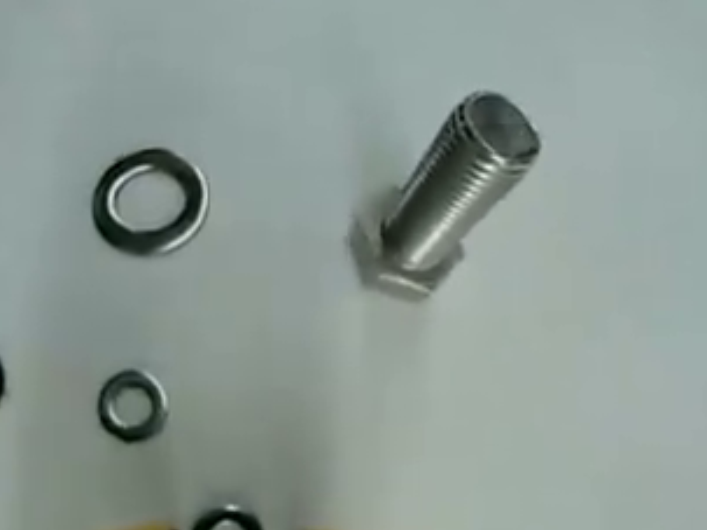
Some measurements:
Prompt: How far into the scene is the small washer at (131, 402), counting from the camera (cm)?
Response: 11.6cm

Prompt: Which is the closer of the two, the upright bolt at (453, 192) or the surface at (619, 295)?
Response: The upright bolt at (453, 192)

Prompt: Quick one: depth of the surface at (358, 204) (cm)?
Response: 15.3cm

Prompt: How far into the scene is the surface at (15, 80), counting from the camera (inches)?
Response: 5.6in

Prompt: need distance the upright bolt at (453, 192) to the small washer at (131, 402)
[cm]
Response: 9.4cm

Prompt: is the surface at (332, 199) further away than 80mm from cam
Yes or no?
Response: Yes

